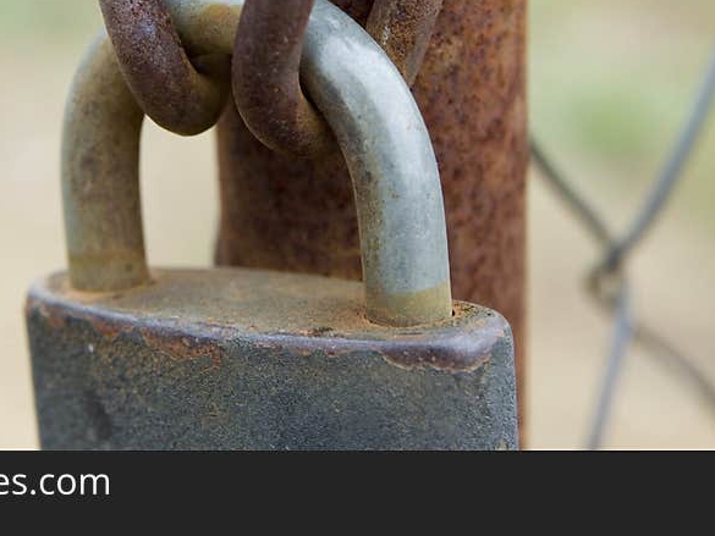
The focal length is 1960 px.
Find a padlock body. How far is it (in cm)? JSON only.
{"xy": [260, 366], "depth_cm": 19.9}
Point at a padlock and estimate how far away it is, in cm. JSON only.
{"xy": [257, 315], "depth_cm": 20.3}
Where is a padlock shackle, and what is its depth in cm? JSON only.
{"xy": [344, 106], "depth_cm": 18.9}
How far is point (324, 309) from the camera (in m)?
0.202
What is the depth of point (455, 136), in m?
0.212
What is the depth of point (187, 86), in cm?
19.3
